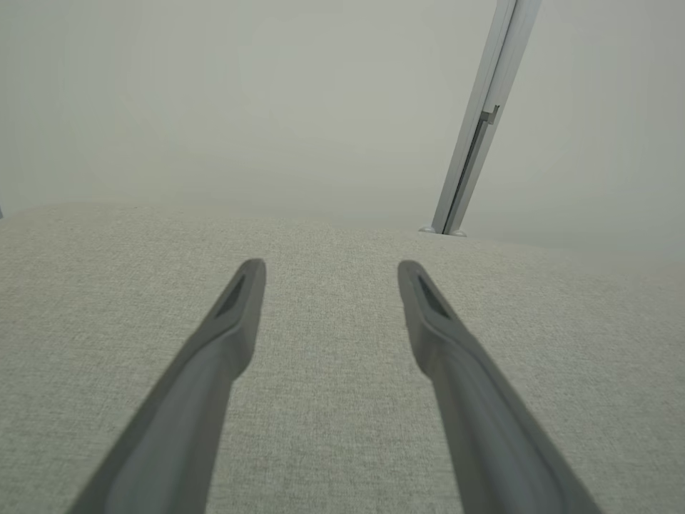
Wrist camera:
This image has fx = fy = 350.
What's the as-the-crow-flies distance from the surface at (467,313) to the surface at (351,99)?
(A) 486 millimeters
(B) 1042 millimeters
(A) 486 millimeters
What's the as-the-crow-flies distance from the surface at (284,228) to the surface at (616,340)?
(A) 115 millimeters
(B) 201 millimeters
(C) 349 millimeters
(C) 349 millimeters
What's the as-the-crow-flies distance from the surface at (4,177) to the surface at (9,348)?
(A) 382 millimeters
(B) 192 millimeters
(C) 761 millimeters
(C) 761 millimeters
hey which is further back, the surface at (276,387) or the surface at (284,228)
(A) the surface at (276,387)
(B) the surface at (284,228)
(B) the surface at (284,228)
